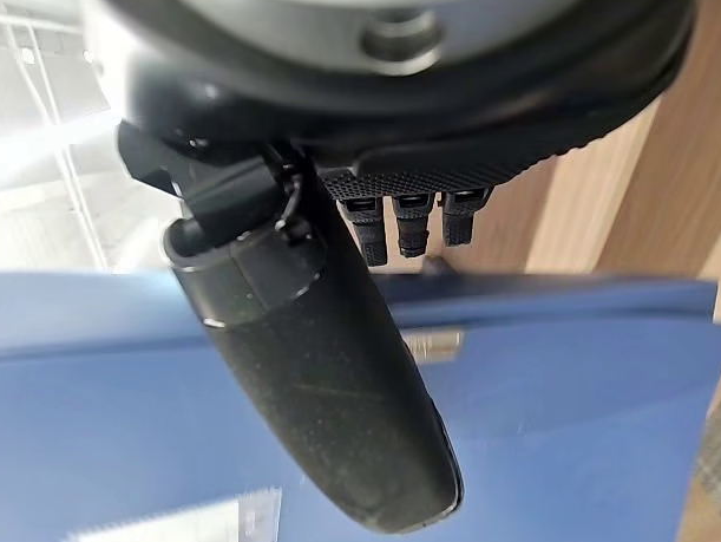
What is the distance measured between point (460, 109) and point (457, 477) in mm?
81

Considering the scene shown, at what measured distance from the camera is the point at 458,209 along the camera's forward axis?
123 millimetres

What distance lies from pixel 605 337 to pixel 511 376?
0.039 meters

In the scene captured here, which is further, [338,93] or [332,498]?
[332,498]

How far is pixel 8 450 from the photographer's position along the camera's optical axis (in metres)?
0.115

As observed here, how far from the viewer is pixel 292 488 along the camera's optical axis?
14.9 centimetres

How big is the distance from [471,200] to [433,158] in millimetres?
52

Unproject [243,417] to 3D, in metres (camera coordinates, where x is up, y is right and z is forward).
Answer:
(-0.048, -0.038, 0.115)

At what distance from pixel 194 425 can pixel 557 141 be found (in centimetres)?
12.7

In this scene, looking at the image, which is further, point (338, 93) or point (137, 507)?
point (137, 507)

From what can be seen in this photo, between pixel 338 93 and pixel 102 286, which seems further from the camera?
pixel 102 286

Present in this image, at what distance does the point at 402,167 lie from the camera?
6.7 cm

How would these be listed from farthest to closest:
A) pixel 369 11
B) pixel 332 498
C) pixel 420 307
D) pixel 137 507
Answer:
1. pixel 137 507
2. pixel 420 307
3. pixel 332 498
4. pixel 369 11

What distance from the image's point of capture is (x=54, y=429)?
11.1 cm

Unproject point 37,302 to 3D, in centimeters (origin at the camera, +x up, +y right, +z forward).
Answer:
(-1.0, -10.2, 11.2)

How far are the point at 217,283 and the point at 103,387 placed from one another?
0.267ft

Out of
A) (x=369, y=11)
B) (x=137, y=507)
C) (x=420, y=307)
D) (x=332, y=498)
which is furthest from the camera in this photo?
(x=137, y=507)

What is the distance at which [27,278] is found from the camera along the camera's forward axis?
12.0 cm

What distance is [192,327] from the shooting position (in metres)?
0.104

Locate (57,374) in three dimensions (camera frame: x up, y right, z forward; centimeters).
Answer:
(-3.1, -8.9, 10.4)

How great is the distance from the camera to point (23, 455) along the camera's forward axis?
116 millimetres

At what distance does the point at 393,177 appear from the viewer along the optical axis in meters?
0.075

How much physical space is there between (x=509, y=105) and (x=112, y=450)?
14.7 cm
